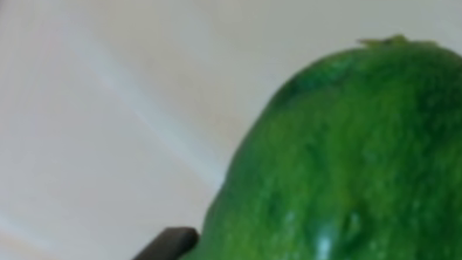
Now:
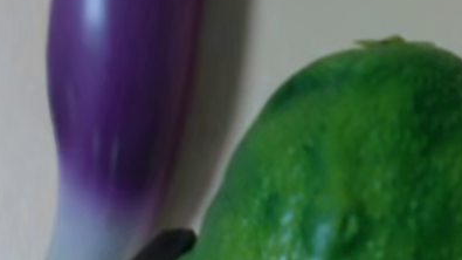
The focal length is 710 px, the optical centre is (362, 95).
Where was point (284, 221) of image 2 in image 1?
moved
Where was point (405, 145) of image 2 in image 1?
moved
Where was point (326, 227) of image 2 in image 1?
moved
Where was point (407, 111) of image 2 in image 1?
moved
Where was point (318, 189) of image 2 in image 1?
moved
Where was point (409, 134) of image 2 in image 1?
moved
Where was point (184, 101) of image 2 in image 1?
out of view
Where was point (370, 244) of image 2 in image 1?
moved
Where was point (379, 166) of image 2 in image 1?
moved
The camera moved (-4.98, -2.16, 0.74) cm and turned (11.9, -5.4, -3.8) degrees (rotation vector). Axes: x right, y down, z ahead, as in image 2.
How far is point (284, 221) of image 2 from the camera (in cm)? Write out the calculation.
Same point in image 1: it moved, so can't triangulate
Estimated depth ≈ 8.2 cm
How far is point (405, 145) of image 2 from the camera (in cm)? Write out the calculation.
Same point in image 1: it moved, so can't triangulate
Estimated depth ≈ 8.4 cm
